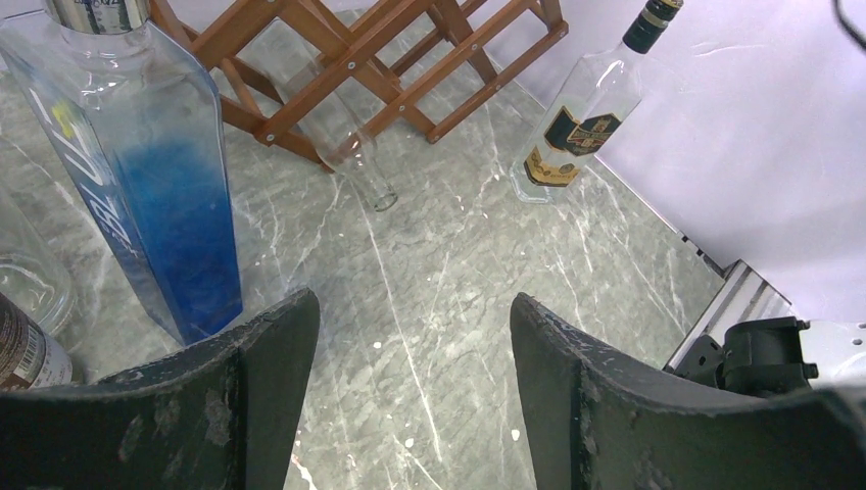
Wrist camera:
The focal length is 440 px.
the blue bottle at (122, 94) side relative to gripper (left/right):
left
the wine bottle at (596, 99) left/right from fingers:
right 17.6 centimetres
the blue bottle at (122, 94) z-depth:
17.6 centimetres
